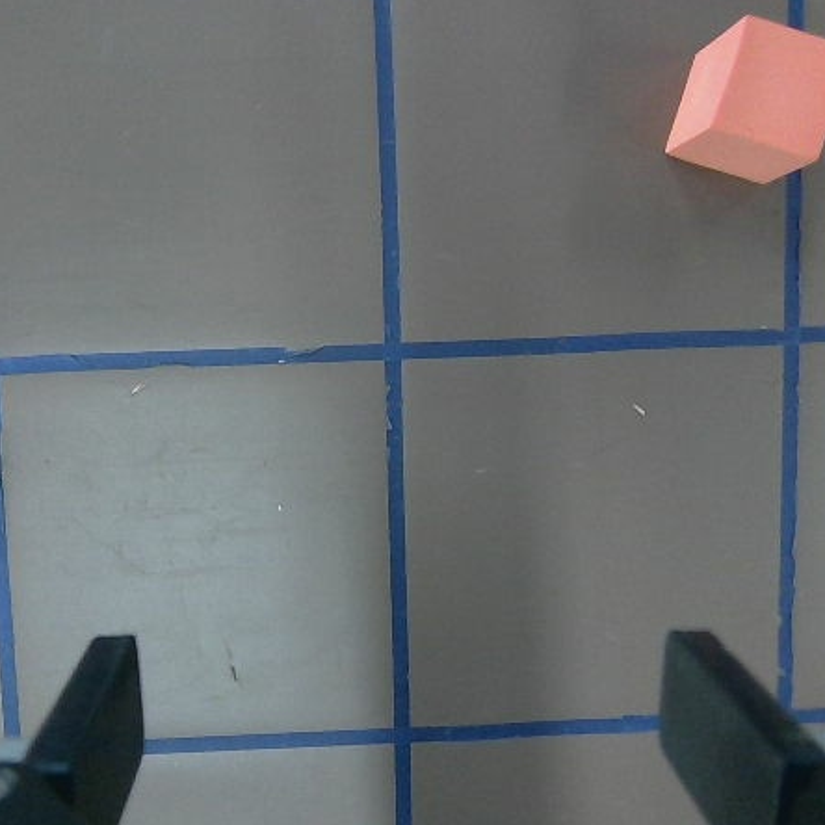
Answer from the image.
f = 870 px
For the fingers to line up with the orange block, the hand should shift 20.2 centimetres right.
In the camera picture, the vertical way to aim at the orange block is up.
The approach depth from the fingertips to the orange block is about 33.6 centimetres.
